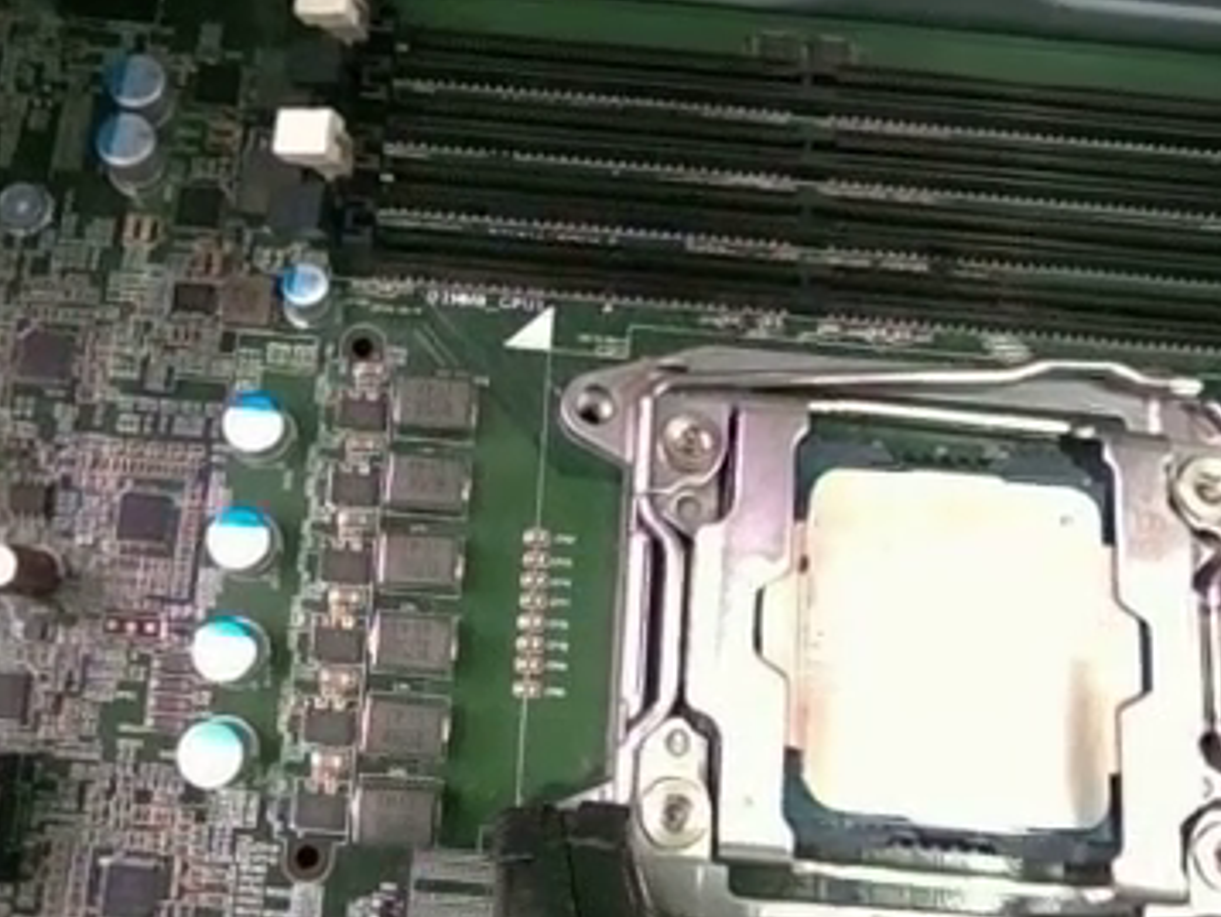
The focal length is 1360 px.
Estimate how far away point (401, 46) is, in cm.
19.5
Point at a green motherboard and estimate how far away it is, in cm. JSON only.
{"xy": [90, 340], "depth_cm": 18.8}
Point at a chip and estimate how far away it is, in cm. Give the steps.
Location: (408, 641)
Edge pixels: (371, 643), (456, 643)
Apparent size = 456 − 371 = 85 px
True size ≈ 1.1 cm
Depth = focal length × true size ÷ apparent size = 1360 × 1.1 ÷ 85 = 17.6 cm
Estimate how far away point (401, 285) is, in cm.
19.1
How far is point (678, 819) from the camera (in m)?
0.17
